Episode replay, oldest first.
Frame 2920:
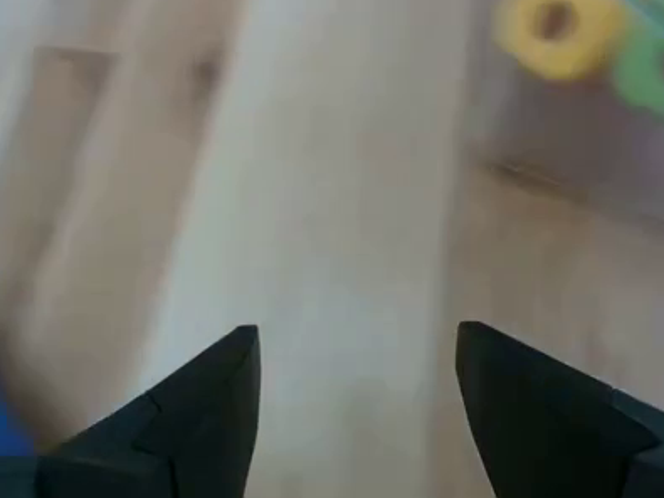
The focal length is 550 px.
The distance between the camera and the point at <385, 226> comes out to one hundred eighty millimetres.
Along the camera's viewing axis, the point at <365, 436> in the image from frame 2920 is one hundred fifty-nine millimetres out.
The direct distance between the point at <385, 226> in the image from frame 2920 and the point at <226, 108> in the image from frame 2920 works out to seventy-four millimetres.
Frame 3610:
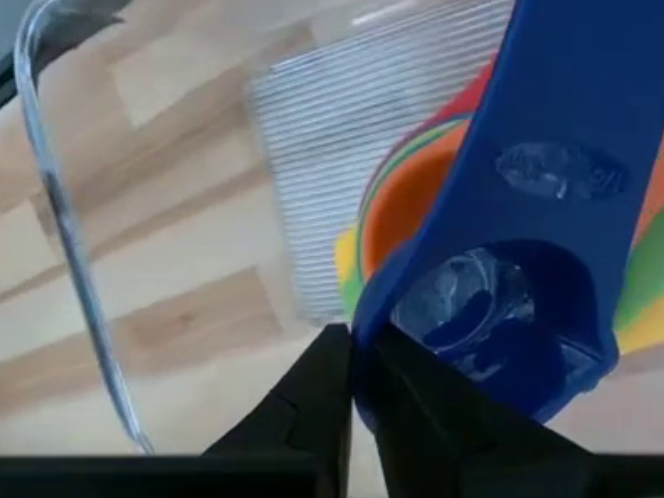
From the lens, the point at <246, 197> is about two hundred fifty-nine millimetres away.
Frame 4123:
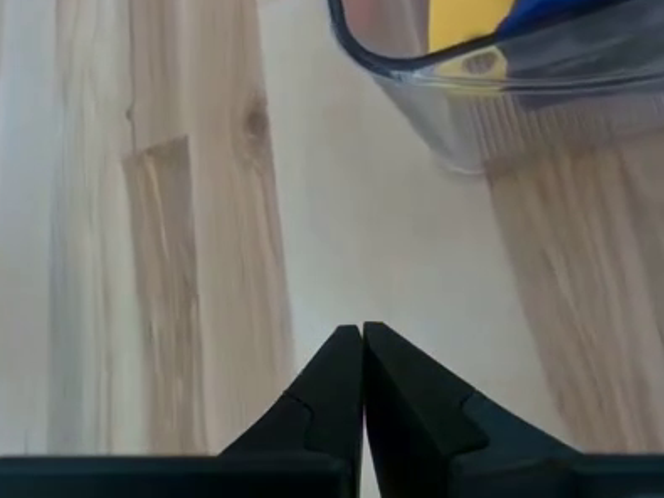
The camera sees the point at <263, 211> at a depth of two hundred forty-three millimetres.
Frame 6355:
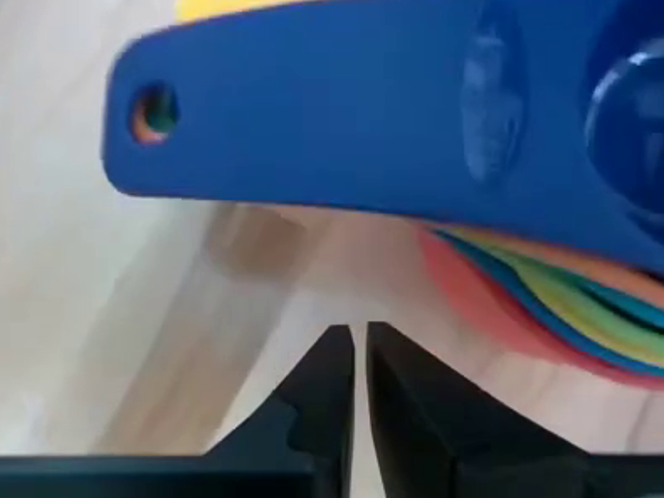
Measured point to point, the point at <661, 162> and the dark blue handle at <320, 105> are fifty-five millimetres apart.
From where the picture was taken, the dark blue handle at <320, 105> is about eighty-two millimetres away.
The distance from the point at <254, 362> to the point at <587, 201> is ninety-five millimetres.
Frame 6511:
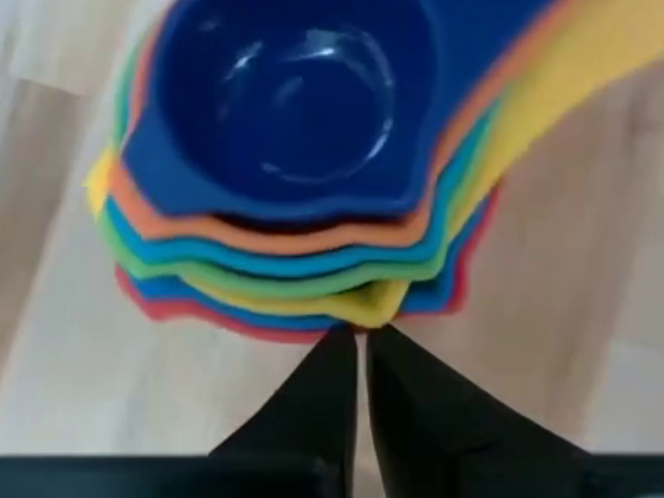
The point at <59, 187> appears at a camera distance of one hundred seventy-eight millimetres.
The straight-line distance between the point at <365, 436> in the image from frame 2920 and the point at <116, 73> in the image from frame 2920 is one hundred sixty-two millimetres.
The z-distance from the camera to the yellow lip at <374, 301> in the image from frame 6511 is one hundred three millimetres.
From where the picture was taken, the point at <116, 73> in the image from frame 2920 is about two hundred eight millimetres away.
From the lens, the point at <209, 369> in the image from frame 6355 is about one hundred forty-three millimetres away.
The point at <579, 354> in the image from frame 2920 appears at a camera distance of one hundred sixty-three millimetres.
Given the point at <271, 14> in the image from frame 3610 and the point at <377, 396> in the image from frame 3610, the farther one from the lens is the point at <271, 14> in the image from frame 3610.
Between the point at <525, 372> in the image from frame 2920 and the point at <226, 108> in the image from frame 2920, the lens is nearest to the point at <525, 372> in the image from frame 2920.
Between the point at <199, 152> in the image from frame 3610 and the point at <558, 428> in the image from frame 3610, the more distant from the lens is the point at <199, 152> in the image from frame 3610.
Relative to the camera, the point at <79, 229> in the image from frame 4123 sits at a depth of two hundred seventy-seven millimetres.
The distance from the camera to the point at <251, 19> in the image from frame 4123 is two hundred seventy-two millimetres.
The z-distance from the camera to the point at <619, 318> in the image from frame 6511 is one hundred fifty-eight millimetres.
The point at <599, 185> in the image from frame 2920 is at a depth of one hundred seventy-nine millimetres.
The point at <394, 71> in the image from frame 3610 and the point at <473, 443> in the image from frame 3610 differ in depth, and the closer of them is the point at <473, 443> in the image from frame 3610.
